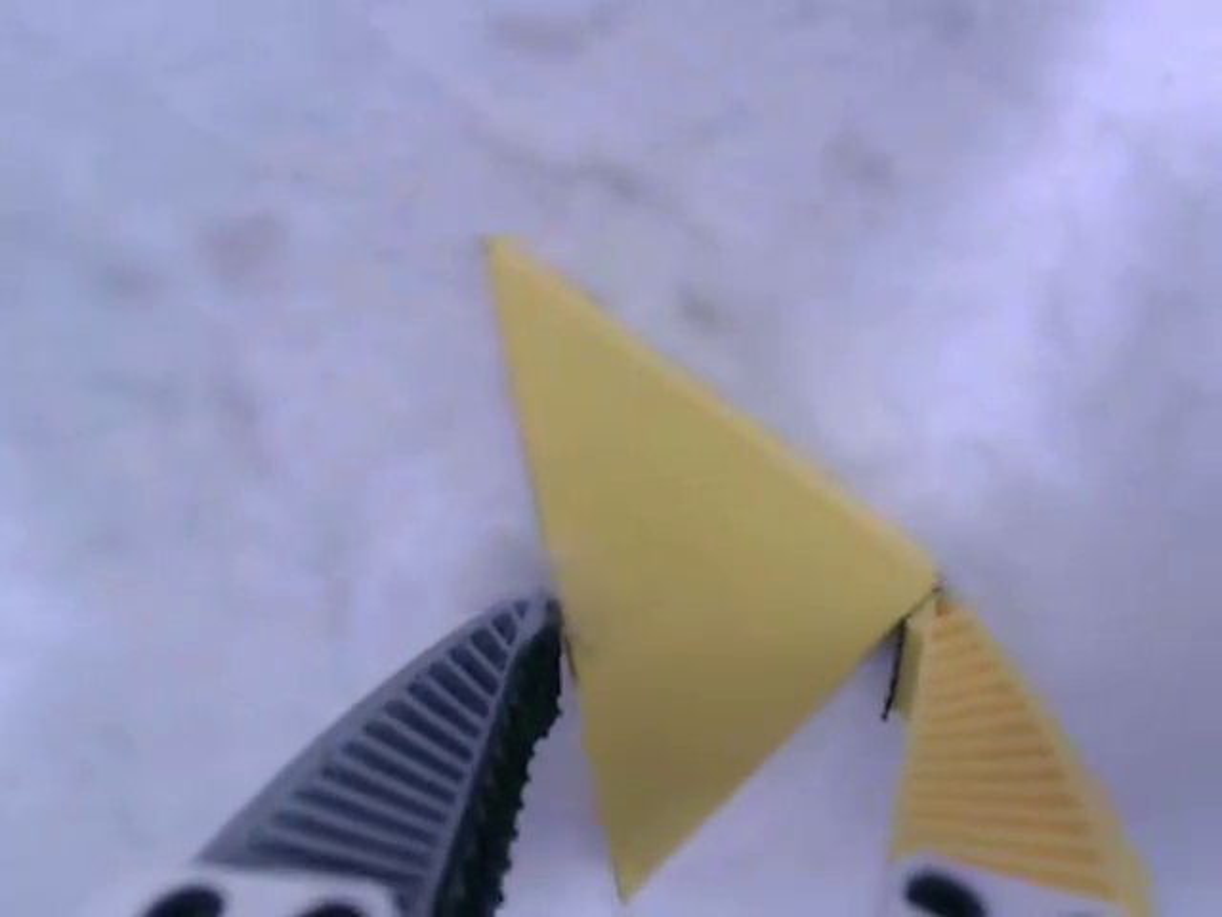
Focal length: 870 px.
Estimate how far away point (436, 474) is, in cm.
11.2
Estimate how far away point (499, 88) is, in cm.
9.5
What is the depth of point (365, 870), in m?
0.08
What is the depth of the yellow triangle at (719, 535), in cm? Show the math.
Actual size ≈ 4.1 cm
Opposite edges: (555, 569), (858, 508)
Size in the image = √((858 - 555)² + (569 - 508)²) = 309 px
Depth = focal length × actual size / size in the image = 870 × 4.1 / 309 = 11.5 cm
